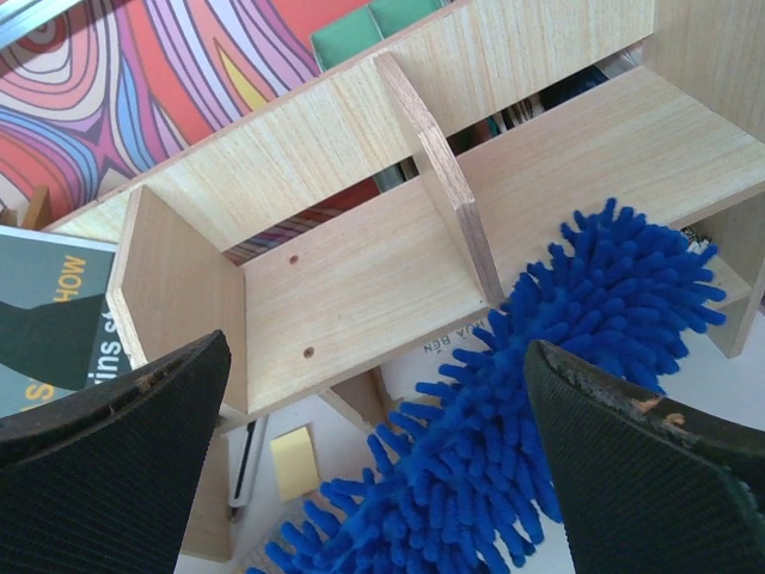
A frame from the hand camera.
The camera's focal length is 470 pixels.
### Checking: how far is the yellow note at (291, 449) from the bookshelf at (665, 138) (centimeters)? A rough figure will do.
approximately 50 centimeters

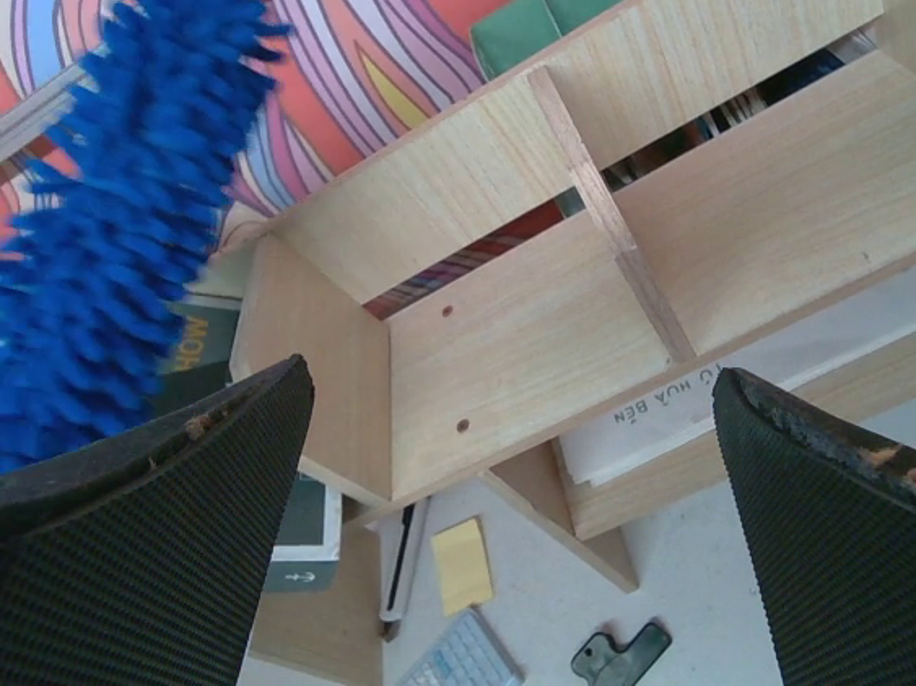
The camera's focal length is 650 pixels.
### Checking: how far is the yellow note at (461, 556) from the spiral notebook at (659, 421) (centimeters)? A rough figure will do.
approximately 27 centimeters

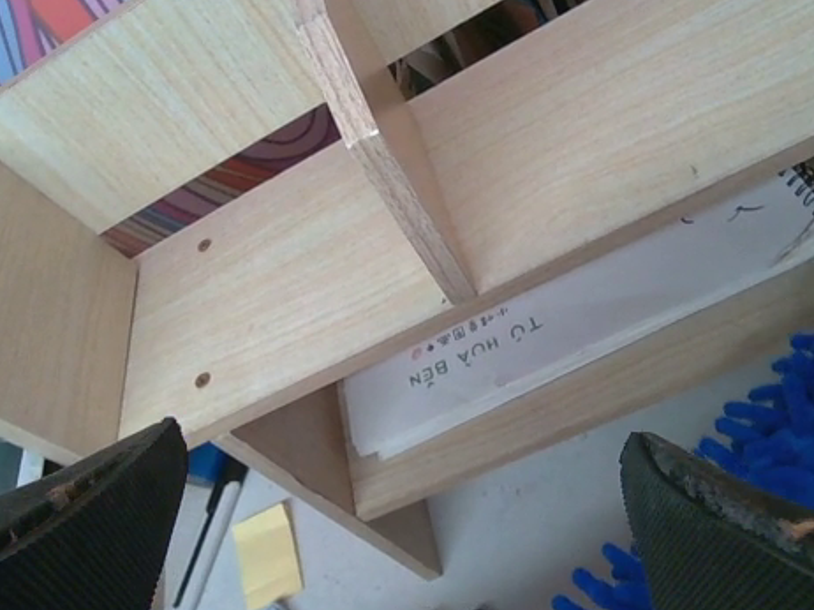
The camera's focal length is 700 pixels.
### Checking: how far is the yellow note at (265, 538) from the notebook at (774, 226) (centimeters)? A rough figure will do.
approximately 43 centimeters

